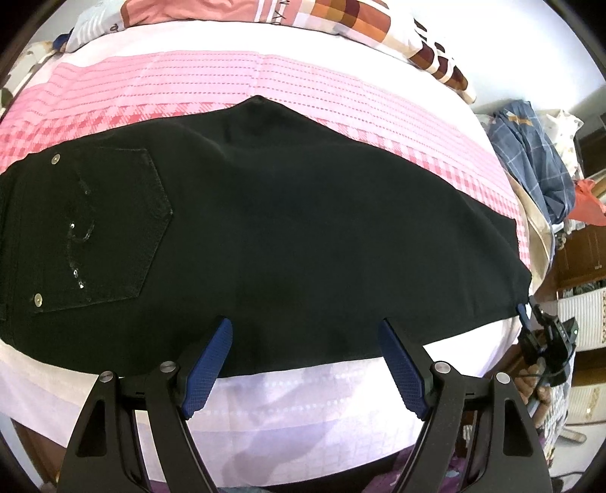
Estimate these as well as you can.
Prompt: If I'm looking through this camera, how far away is pixel x=363, y=86?
Response: about 0.277 m

Prompt: Point to the pink checked bedsheet. If something is missing from the image, reply none.
Response: x=227, y=76

